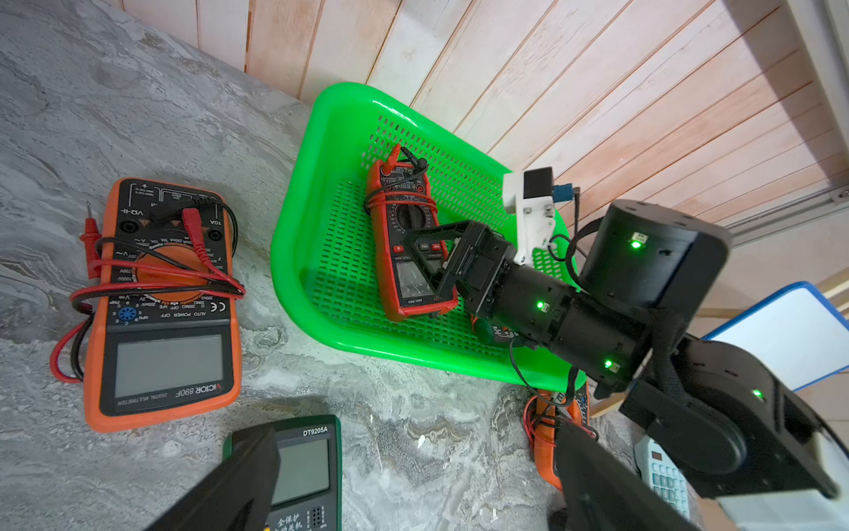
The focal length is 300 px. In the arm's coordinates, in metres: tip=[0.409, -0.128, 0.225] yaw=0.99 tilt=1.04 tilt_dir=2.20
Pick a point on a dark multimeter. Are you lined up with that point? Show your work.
Dark multimeter: at (307, 487)
Going straight down, the gripper lands at: (297, 437)
Offset right in the image ≈ 0.014 m
Offset up in the image ≈ -0.033 m
Image right, in the arm's axes = (cos(yaw), sin(yaw)) = (cos(0.99), sin(0.99)) = (0.549, 0.836)
Image up, in the arm's axes = (-sin(yaw), cos(yaw)) = (-0.836, 0.549)
Move = offset right * image right + offset up * image up = 0.014 * (0.549, 0.836) + (-0.033) * (-0.836, 0.549) = (0.035, -0.006) m
Goal = tip + move = (0.409, -0.128) + (0.035, -0.006) = (0.444, -0.134) m
Distance to move = sqrt(0.035^2 + (-0.006)^2) = 0.036 m
Lined up (within 0.02 m)? 0.036 >= 0.02, so no
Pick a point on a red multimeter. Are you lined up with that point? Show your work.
Red multimeter: at (402, 205)
Going straight down, the gripper lands at: (297, 437)
Offset right in the image ≈ 0.067 m
Offset up in the image ≈ 0.211 m
Image right, in the arm's axes = (cos(yaw), sin(yaw)) = (cos(0.99), sin(0.99)) = (0.549, 0.836)
Image up, in the arm's axes = (-sin(yaw), cos(yaw)) = (-0.836, 0.549)
Move = offset right * image right + offset up * image up = 0.067 * (0.549, 0.836) + 0.211 * (-0.836, 0.549) = (-0.140, 0.172) m
Goal = tip + move = (0.409, -0.128) + (-0.140, 0.172) = (0.269, 0.044) m
Distance to move = sqrt((-0.140)^2 + 0.172^2) = 0.222 m
Lined up (within 0.02 m)? 0.222 >= 0.02, so no
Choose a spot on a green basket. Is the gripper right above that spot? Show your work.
Green basket: at (323, 246)
Going straight down, the gripper lands at: (297, 437)
Offset right in the image ≈ 0.000 m
Offset up in the image ≈ 0.173 m
Image right, in the arm's axes = (cos(yaw), sin(yaw)) = (cos(0.99), sin(0.99)) = (0.549, 0.836)
Image up, in the arm's axes = (-sin(yaw), cos(yaw)) = (-0.836, 0.549)
Move = offset right * image right + offset up * image up = 0.000 * (0.549, 0.836) + 0.173 * (-0.836, 0.549) = (-0.145, 0.095) m
Goal = tip + move = (0.409, -0.128) + (-0.145, 0.095) = (0.264, -0.033) m
Distance to move = sqrt((-0.145)^2 + 0.095^2) = 0.173 m
Lined up (within 0.02 m)? 0.173 >= 0.02, so no
